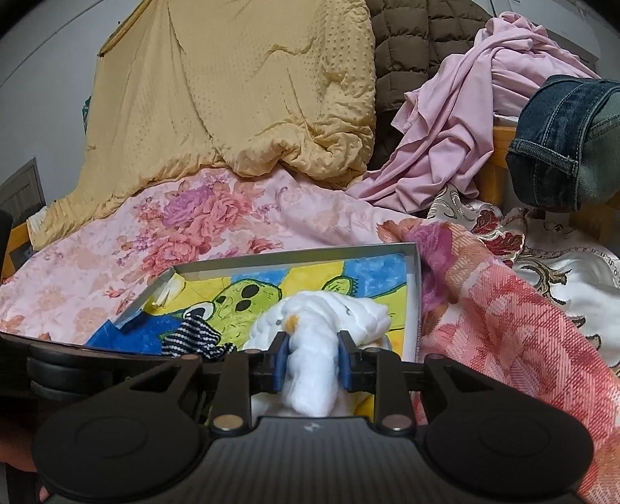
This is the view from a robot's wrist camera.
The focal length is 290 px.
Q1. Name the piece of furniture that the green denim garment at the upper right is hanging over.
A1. The denim is blue, not green; it hangs over a wooden frame.

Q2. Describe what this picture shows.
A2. A black gripper is in front of a shallow box holding a bundled white cloth and a striped cloth, with floral bedding and draped fabrics behind it.

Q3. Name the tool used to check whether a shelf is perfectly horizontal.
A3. A spirit level

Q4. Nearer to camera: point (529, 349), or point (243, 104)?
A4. point (529, 349)

